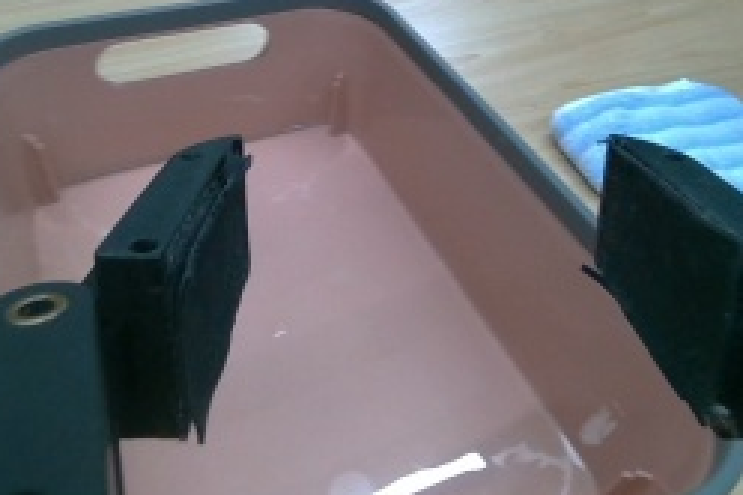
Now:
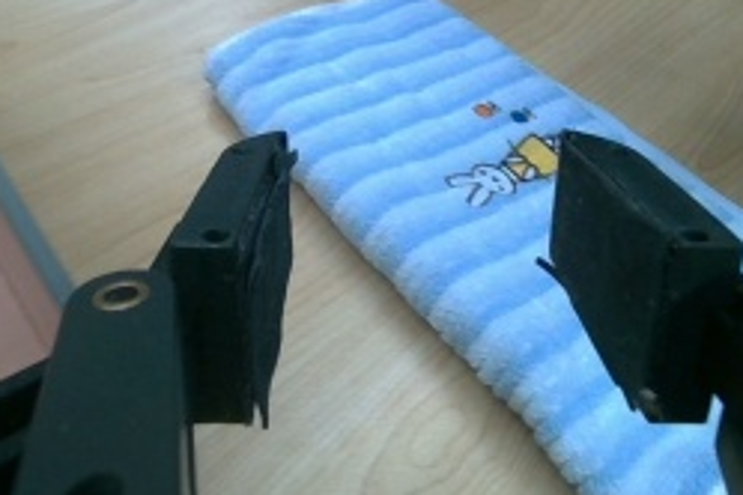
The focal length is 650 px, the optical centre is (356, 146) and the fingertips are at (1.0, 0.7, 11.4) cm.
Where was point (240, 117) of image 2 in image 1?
[584, 164]
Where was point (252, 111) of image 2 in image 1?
[597, 162]
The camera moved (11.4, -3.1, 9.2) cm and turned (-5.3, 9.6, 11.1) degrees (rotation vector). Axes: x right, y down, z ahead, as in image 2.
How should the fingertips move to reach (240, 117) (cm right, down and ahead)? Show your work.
Same point in image 1: (584, 164)
Lens distortion: small
With the camera's turn undone = (584, 164) rotated by (5.3, -9.6, -11.1) degrees = (462, 72)
Shift in x = 462 − 240 = 222 px
Pixels from centre = 462 − 356 = 106 px
Depth = (focal length × move right − pixels from centre × move ahead) ÷ shift = (650 × 11.4 − 106 × 9.2) ÷ 222 = (7410 − 975.2) ÷ 222 = 6434.8 ÷ 222 = 29.0 cm
Right of the camera = (x − centre x) × depth ÷ focal length = (240 − 356) × 29.0 ÷ 650 = -5.2 cm
Down from the camera = (y − centre y) × depth ÷ focal length = (117 − 146) × 29.0 ÷ 650 = -1.3 cm
From the fingertips = (right, down, depth) − fingertips = (-5.2, -1.3, 29.0) − (1.0, 0.7, 11.4) = (-6.2, -2.0, 17.6) cm
If I closed now, would that point be between the fingertips? no
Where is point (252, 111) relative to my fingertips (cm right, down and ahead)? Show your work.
Same point in image 1: (597, 162)
Lens distortion: small
With the camera's turn undone = (597, 162) rotated by (5.3, -9.6, -11.1) degrees = (474, 68)
Shift in x = 474 − 252 = 222 px
Pixels from centre = 474 − 356 = 118 px
Depth = (focal length × move right − pixels from centre × move ahead) ÷ shift = (650 × 11.4 − 118 × 9.2) ÷ 222 = (7410 − 1085.6) ÷ 222 = 6324.4 ÷ 222 = 28.5 cm
Right of the camera = (x − centre x) × depth ÷ focal length = (252 − 356) × 28.5 ÷ 650 = -4.6 cm
Down from the camera = (y − centre y) × depth ÷ focal length = (111 − 146) × 28.5 ÷ 650 = -1.5 cm
From the fingertips = (right, down, depth) − fingertips = (-4.6, -1.5, 28.5) − (1.0, 0.7, 11.4) = (-5.6, -2.2, 17.1) cm
If I closed now, would that point be between the fingertips? no
